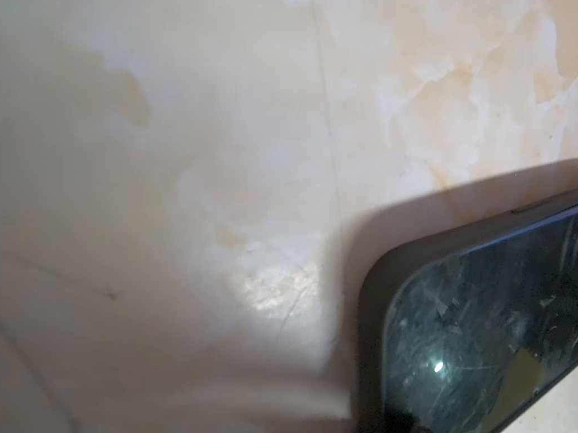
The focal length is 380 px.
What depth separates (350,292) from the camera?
8.2 centimetres

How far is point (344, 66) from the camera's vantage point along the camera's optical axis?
0.071 metres

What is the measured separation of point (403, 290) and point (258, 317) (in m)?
0.028

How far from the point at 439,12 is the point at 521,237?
2.10 inches

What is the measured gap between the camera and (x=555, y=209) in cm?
9.3

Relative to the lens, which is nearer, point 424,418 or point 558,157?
point 424,418

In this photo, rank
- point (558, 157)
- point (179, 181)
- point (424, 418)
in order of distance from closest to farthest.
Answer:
point (179, 181) < point (424, 418) < point (558, 157)

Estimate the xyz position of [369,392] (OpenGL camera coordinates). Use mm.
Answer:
(18, -37, -81)

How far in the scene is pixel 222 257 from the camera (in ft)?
0.225

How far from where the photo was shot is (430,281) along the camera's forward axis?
0.244ft

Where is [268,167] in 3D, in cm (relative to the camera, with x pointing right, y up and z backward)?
(-0.3, 0.8, -6.9)

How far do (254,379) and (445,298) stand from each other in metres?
0.043

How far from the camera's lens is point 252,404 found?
77 mm

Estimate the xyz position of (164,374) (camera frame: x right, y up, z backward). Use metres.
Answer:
(-0.020, -0.025, -0.069)

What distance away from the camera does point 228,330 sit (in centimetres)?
7.2

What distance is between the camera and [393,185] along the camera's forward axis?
8.1cm

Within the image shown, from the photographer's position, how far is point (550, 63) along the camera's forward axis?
0.097 meters

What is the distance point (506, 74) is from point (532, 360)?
0.270ft

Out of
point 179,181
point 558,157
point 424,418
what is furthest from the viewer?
point 558,157

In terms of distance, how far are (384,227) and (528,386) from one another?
81 mm

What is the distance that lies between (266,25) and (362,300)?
0.051 meters

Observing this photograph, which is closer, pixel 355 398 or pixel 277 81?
pixel 277 81
